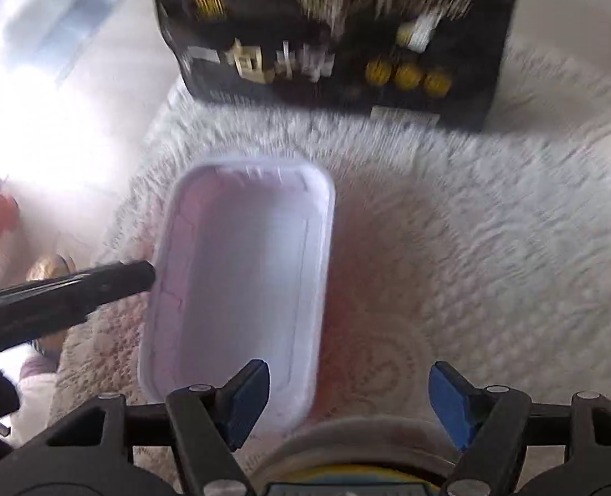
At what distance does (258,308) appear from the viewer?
283mm

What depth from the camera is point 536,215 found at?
265 mm

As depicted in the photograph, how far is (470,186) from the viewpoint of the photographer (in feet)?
0.918

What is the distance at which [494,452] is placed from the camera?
0.062 metres

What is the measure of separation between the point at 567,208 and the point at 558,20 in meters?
0.833

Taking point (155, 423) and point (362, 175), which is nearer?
point (155, 423)

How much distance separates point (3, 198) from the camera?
88.2cm

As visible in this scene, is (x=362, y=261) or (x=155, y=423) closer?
(x=155, y=423)

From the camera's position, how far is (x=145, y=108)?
2.944ft

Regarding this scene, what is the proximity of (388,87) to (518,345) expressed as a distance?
0.640 ft

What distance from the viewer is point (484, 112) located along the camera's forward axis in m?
0.253

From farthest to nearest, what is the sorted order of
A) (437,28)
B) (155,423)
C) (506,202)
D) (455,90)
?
1. (506,202)
2. (455,90)
3. (437,28)
4. (155,423)

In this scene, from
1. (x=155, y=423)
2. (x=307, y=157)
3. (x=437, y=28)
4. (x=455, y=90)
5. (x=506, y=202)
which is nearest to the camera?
(x=155, y=423)

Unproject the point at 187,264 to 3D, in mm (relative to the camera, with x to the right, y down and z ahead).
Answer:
(-88, 12, 299)

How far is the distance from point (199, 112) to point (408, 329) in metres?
0.248

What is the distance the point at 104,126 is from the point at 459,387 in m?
1.035

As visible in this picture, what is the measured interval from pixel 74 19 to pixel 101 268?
1427 mm

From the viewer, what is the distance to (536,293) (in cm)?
25.0

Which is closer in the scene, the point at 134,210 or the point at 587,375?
the point at 587,375

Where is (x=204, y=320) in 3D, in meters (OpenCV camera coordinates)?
(-0.073, 0.051, 0.287)

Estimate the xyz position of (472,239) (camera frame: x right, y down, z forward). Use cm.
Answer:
(11.5, -0.7, 26.9)

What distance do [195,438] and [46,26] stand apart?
1.723 meters

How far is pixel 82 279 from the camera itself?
7.30 inches
